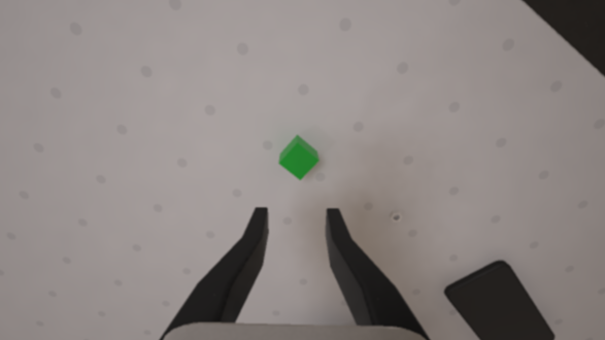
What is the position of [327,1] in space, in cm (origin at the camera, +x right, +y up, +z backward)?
(1.7, 11.9, -19.2)

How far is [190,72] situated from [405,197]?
0.700 feet

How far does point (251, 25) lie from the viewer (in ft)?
0.642

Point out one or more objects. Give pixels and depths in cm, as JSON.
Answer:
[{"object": "cube", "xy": [298, 158], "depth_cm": 21.3}, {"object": "phone", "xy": [499, 309], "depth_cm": 30.2}]

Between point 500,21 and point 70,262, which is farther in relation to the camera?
point 70,262

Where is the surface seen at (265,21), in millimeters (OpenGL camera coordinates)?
(-27, 108, -195)

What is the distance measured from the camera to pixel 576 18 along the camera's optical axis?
3.374 feet

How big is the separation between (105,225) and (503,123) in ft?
1.212

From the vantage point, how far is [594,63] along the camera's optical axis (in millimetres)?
1093

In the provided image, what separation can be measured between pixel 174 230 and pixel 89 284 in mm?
125

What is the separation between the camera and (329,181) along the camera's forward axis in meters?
0.247

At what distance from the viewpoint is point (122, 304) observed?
29.9 centimetres

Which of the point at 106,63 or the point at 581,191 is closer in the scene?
the point at 106,63

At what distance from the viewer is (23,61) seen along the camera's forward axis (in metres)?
0.200

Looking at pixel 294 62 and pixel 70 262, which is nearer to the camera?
pixel 294 62

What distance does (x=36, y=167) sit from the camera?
23.3 centimetres

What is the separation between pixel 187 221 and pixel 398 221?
0.658 feet

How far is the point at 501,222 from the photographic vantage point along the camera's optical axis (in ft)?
0.881
